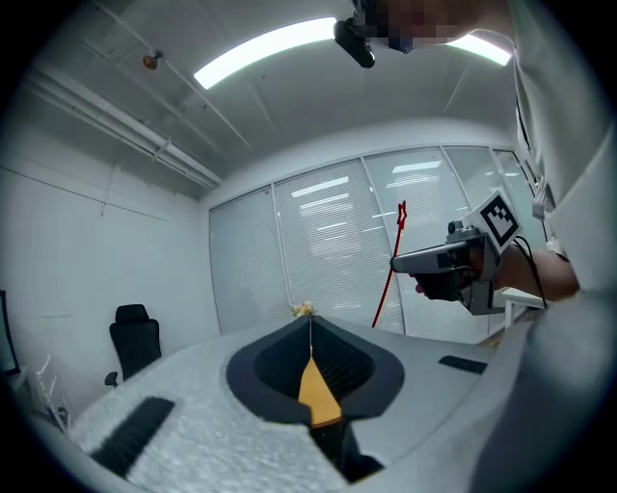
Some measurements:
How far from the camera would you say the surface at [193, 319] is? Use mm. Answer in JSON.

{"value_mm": 1458}

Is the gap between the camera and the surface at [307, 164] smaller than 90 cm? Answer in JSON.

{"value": false}

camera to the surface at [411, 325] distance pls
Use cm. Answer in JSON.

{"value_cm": 114}

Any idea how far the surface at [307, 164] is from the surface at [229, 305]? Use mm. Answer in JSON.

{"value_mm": 2021}

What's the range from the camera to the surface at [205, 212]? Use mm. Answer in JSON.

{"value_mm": 1924}

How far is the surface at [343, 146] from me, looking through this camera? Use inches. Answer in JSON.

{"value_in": 60}

